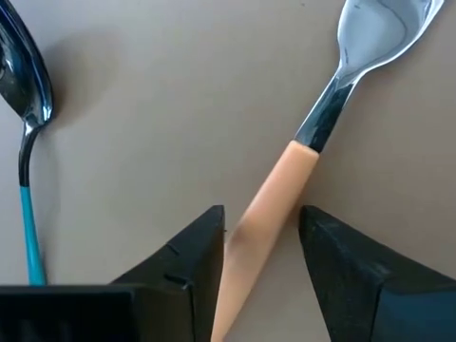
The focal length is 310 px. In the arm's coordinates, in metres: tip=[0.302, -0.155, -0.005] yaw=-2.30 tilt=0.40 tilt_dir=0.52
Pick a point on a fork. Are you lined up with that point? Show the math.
Fork: pixel (267, 204)
Where the gripper would land: (272, 223)
Error right in the image: about -0.001 m
Error up in the image: about 0.009 m
Image right, in the arm's axes = (cos(yaw), sin(yaw)) = (cos(-2.30), sin(-2.30)) = (-0.666, -0.746)
Image up, in the arm's axes = (-sin(yaw), cos(yaw)) = (0.746, -0.666)
Move = error right * image right + error up * image up = -0.001 * (-0.666, -0.746) + 0.009 * (0.746, -0.666) = (0.007, -0.005) m
Target = tip + move = (0.302, -0.155) + (0.007, -0.005) = (0.309, -0.160) m
Distance to move = sqrt(0.007^2 + (-0.005)^2) = 0.009 m
Lined up (within 0.02 m)? 0.009 < 0.02, so yes
